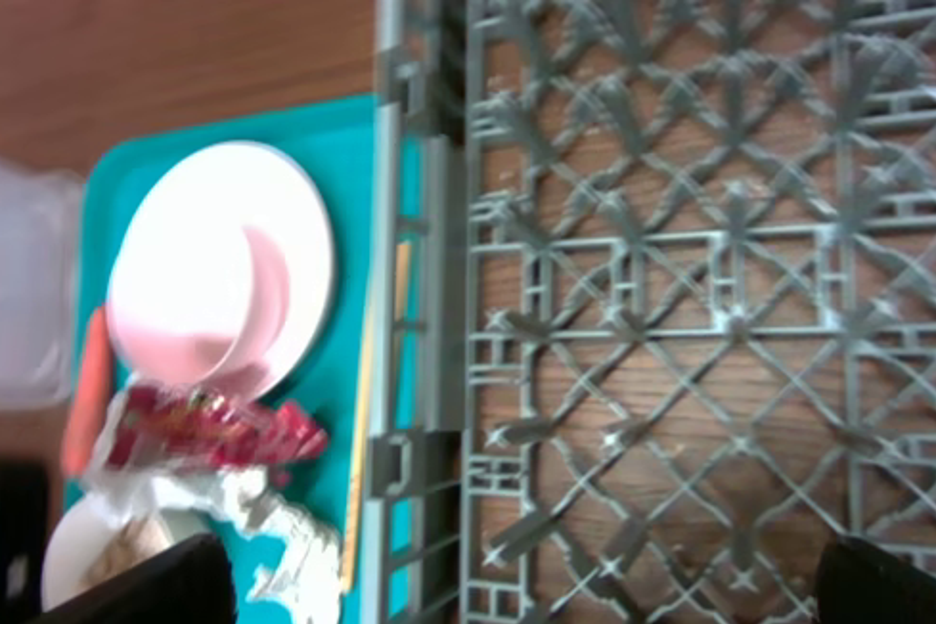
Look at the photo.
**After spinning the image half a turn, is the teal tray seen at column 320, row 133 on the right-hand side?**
yes

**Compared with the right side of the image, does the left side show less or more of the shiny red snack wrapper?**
more

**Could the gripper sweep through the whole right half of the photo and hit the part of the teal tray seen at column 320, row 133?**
no

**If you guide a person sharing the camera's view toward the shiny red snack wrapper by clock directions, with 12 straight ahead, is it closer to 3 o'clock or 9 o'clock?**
9 o'clock

